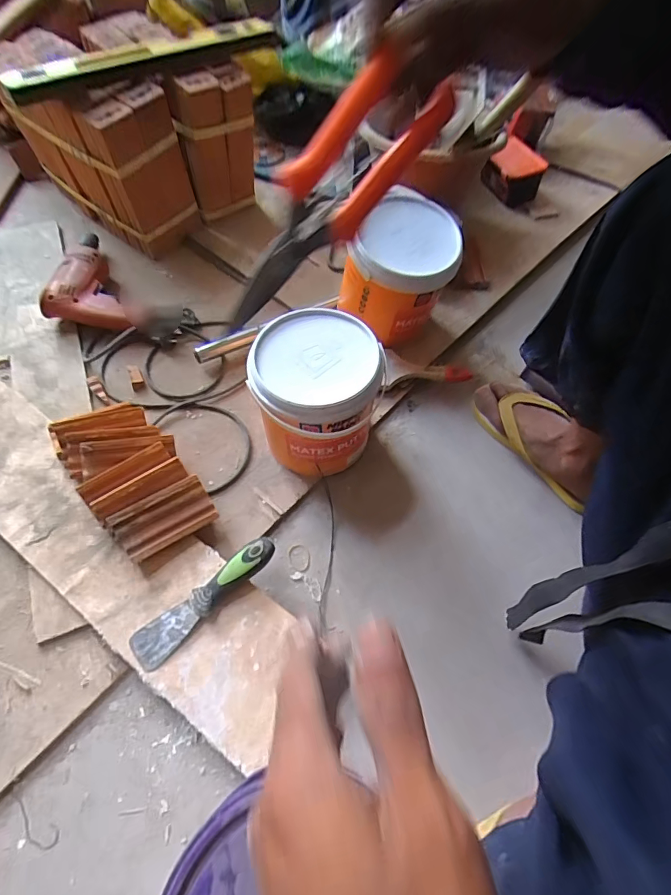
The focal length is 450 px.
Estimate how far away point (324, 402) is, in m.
0.52
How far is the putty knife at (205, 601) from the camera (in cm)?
50.8
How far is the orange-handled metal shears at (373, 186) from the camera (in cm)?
26.0
